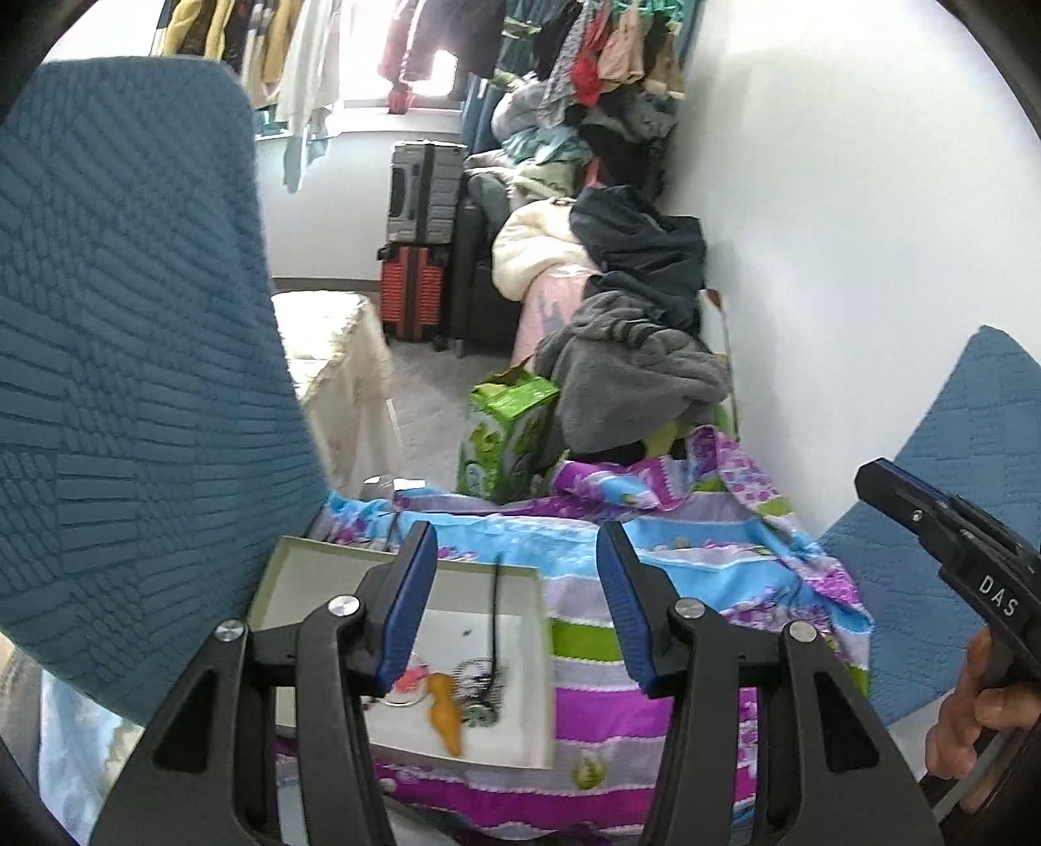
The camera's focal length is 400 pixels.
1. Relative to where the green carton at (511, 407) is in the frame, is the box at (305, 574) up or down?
Down
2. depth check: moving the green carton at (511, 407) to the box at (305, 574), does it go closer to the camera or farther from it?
Closer
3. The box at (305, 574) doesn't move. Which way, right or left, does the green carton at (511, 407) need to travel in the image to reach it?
Left
